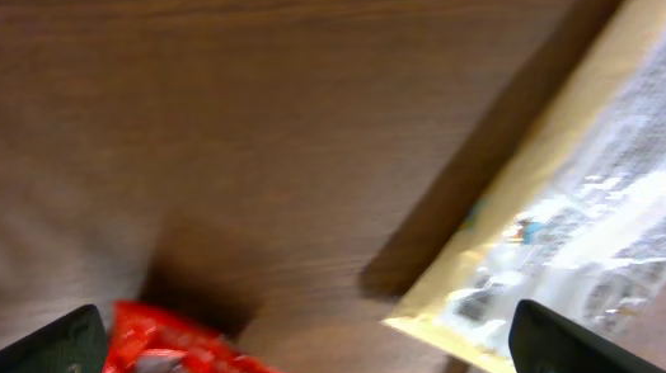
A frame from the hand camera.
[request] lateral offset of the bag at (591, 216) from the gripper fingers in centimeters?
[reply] 13.9 centimetres to the right
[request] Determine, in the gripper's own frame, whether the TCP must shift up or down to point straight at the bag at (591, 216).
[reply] Down
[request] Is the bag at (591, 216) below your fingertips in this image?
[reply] No
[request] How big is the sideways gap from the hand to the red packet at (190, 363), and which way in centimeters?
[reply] 6.0 centimetres to the left
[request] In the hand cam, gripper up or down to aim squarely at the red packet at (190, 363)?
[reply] Down
